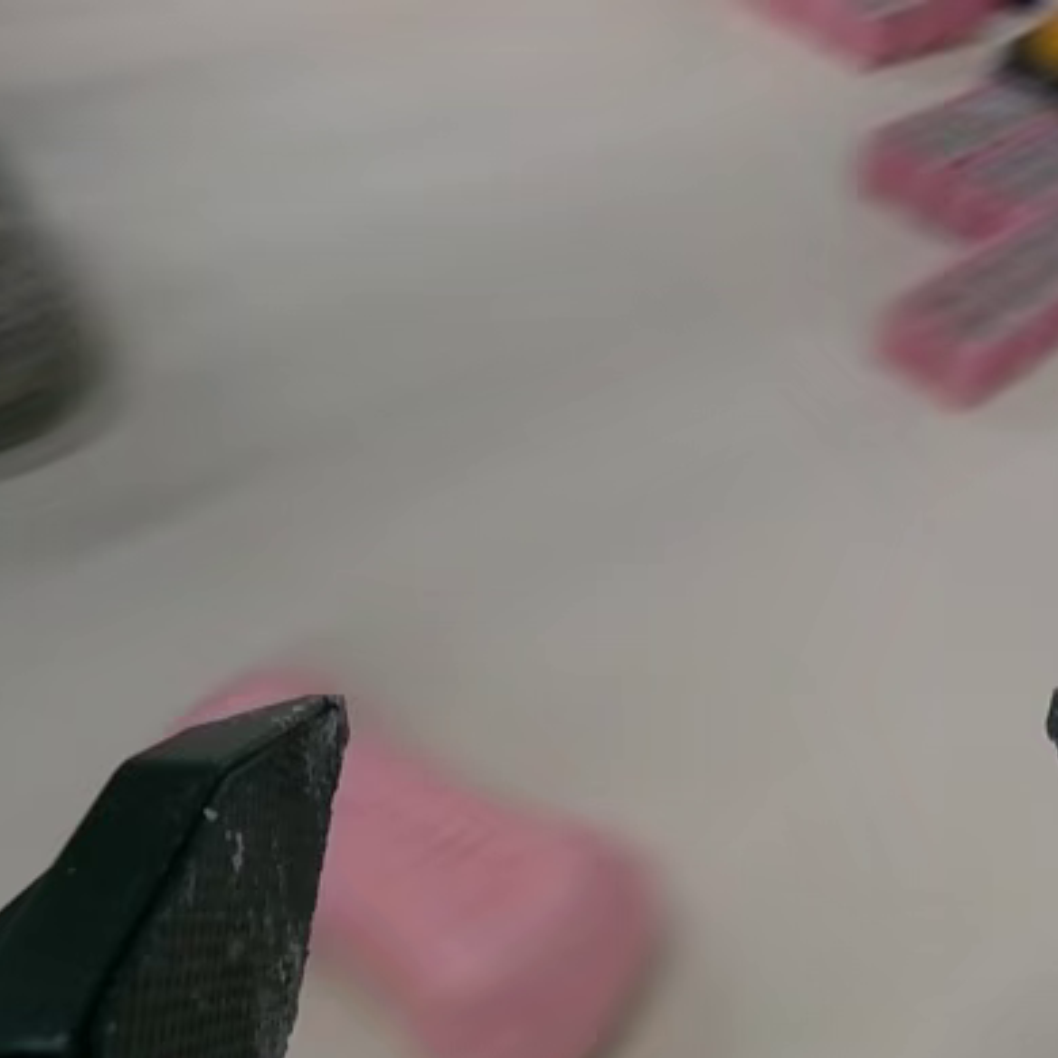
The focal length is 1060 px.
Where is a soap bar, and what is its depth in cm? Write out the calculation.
Location: (448, 904)
Edges: (413, 1033), (518, 810)
Size in pixels = √((518 - 413)² + (1033 - 810)²) = 246 px
Actual size ≈ 3.7 cm
Distance = focal length · actual size / size in pixels = 1060 · 3.7 / 246 = 15.9 cm
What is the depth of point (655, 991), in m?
0.170
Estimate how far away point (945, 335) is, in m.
0.279
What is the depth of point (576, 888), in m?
0.158
